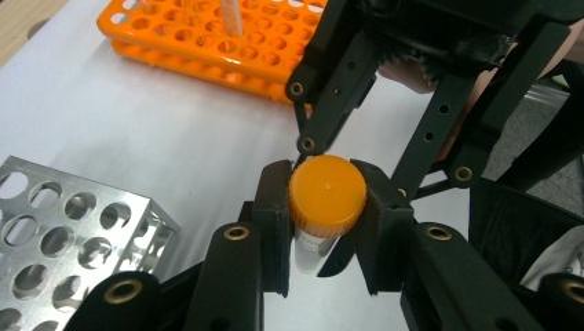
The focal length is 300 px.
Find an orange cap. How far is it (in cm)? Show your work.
Position in the image: (327, 182)
Edges: (327, 156), (327, 237)
Size in the image = 237 - 156 = 81 px
True size ≈ 2.1 cm
Depth = focal length * true size / size in the image = 300 * 2.1 / 81 = 7.8 cm
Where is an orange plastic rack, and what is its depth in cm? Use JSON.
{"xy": [167, 33], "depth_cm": 28.8}
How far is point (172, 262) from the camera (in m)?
0.245
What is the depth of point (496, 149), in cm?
116.0
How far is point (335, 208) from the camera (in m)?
0.073
